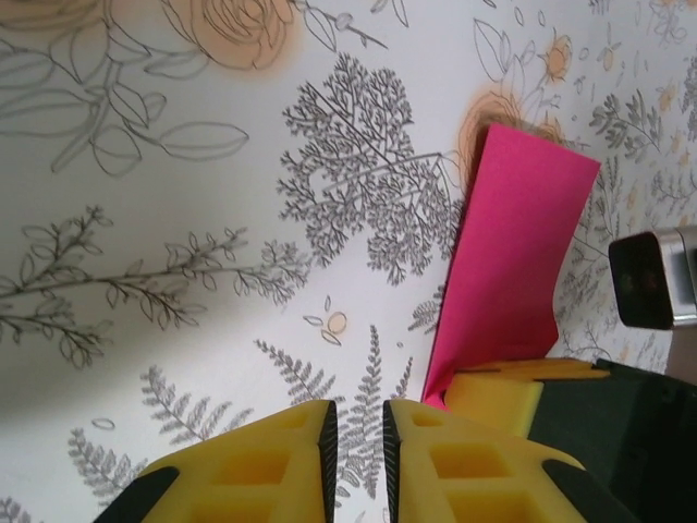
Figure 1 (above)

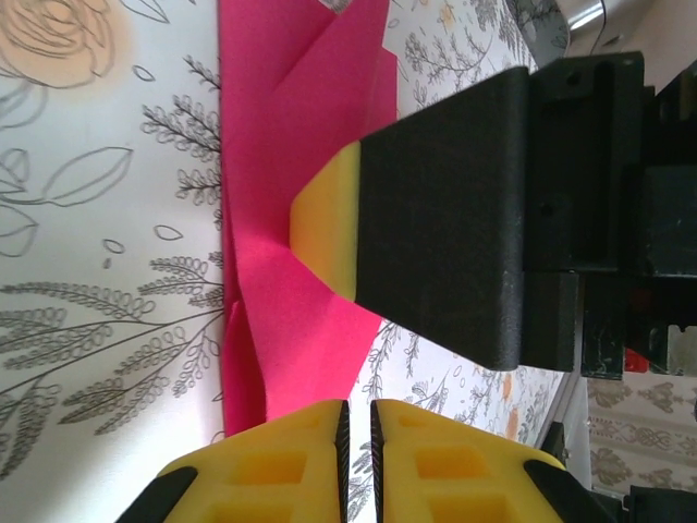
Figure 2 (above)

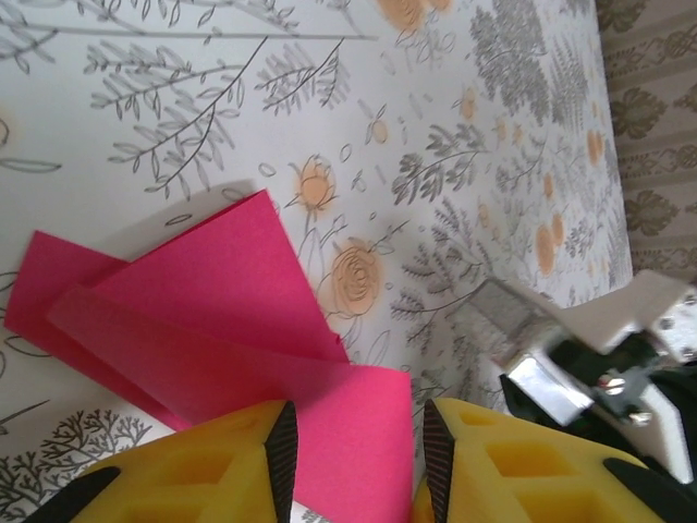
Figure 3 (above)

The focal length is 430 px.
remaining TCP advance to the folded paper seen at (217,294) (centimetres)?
Still 3.5 cm.
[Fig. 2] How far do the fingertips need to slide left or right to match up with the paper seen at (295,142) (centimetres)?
It's 2.0 cm to the left.
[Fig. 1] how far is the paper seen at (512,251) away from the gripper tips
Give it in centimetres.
Looks like 12.4 cm.
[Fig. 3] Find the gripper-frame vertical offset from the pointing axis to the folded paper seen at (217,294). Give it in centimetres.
About 1.1 cm up.
